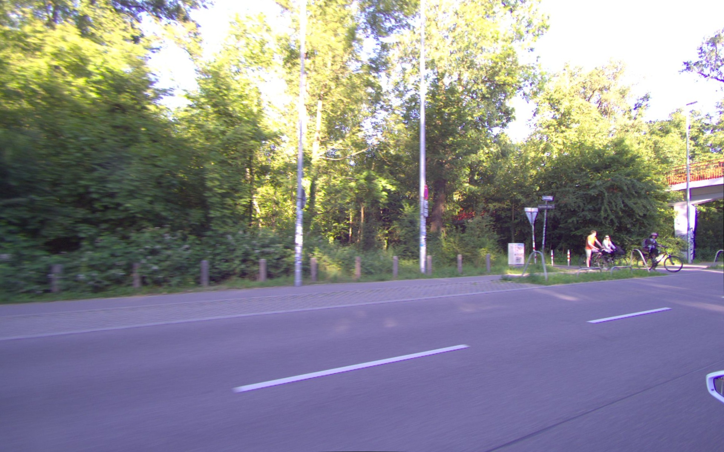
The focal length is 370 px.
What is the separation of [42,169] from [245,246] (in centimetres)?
521

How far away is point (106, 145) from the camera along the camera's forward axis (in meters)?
10.6

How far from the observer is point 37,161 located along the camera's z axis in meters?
8.95

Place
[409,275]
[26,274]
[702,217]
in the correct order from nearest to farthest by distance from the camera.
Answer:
[26,274] < [409,275] < [702,217]

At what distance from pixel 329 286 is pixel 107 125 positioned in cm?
791

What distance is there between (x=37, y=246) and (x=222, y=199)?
486 centimetres

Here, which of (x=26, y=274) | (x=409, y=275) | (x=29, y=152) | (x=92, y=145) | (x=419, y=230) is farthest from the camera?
(x=419, y=230)

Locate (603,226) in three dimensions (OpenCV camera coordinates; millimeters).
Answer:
(15092, -112, 23466)

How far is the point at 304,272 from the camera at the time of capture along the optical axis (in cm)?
1231

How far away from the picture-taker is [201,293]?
875 centimetres

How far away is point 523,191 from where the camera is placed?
29.4m

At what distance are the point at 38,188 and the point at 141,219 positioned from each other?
109 inches

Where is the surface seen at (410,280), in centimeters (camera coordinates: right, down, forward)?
(143, 156, 1162)

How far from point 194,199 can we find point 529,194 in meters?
24.2

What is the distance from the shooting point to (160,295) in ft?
28.3

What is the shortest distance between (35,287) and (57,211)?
6.79ft

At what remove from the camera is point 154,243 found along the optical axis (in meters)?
9.76

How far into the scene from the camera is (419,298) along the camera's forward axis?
8295 mm

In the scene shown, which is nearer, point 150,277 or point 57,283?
point 57,283

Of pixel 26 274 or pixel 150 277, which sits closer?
pixel 26 274

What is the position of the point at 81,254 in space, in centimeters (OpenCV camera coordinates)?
(-722, 64, 946)

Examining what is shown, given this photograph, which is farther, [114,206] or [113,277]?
[114,206]

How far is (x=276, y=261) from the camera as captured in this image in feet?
40.0
